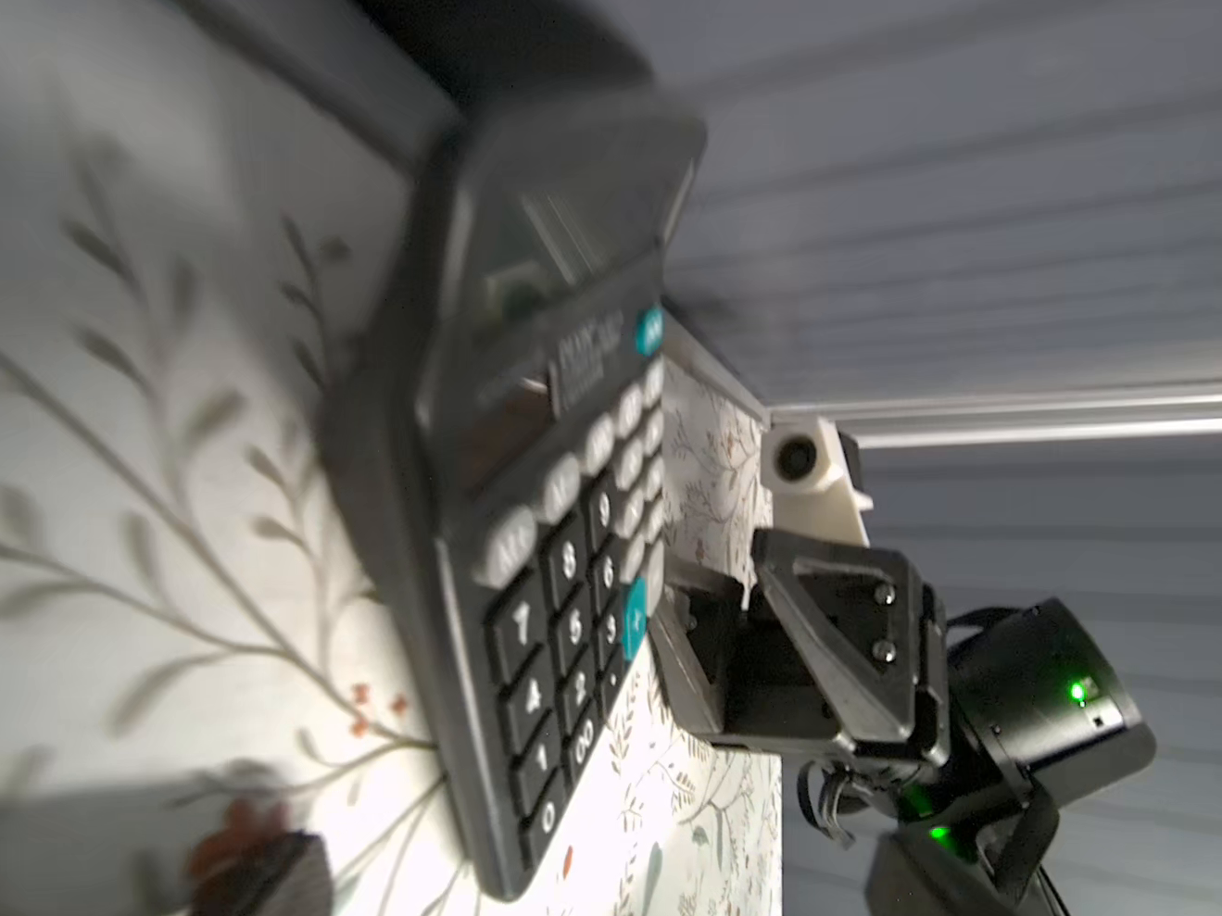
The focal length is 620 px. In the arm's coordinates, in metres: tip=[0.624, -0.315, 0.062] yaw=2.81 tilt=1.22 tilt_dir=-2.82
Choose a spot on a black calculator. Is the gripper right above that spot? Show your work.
Black calculator: at (538, 580)
Spot straight below the gripper: (378, 822)
Error right in the picture: about 0.019 m
Error up in the picture: about 0.040 m
Picture right, in the arm's axes = (cos(yaw), sin(yaw)) = (cos(2.81), sin(2.81)) = (-0.946, 0.326)
Picture up, in the arm's axes = (-sin(yaw), cos(yaw)) = (-0.326, -0.946)
Move = error right * picture right + error up * picture up = 0.019 * (-0.946, 0.326) + 0.040 * (-0.326, -0.946) = (-0.031, -0.032) m
Goal = tip + move = (0.624, -0.315) + (-0.031, -0.032) = (0.593, -0.347) m
Length of the move = sqrt((-0.031)^2 + (-0.032)^2) = 0.045 m
Lined up (within 0.02 m)? 0.045 >= 0.02, so no
